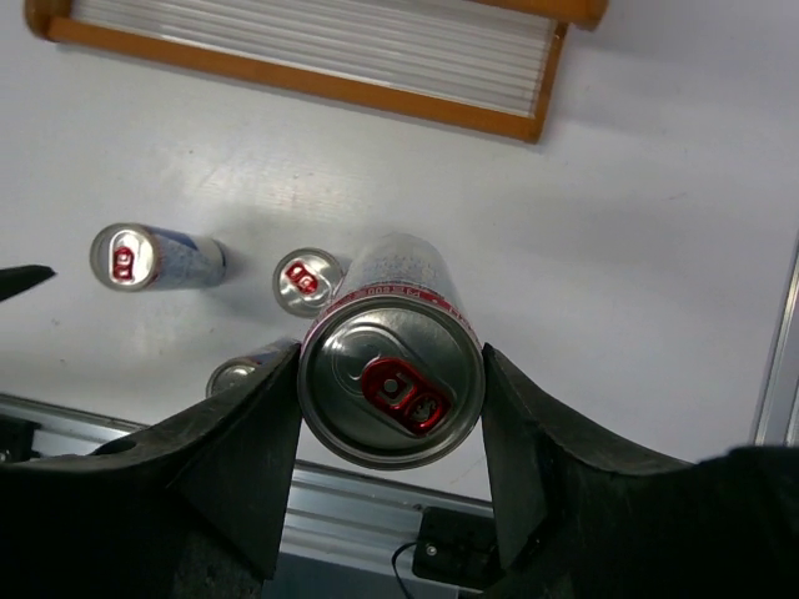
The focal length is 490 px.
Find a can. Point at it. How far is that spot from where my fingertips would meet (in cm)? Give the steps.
Where the fingertips would meet: at (391, 358), depth ≈ 14.9 cm
Can: at (392, 377), depth ≈ 12.7 cm
Forward = object depth − fingertip depth = 12.7 − 14.9 = -2.2 cm
Right of the fingertips ≈ 0.1 cm
Down from the fingertips ≈ 0.2 cm
Distance = √(forward² + right² + down²) = √((-2.2)² + 0.1² + 0.2²) = 2.2 cm
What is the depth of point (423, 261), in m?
0.180
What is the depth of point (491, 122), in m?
0.457
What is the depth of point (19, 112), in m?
0.491
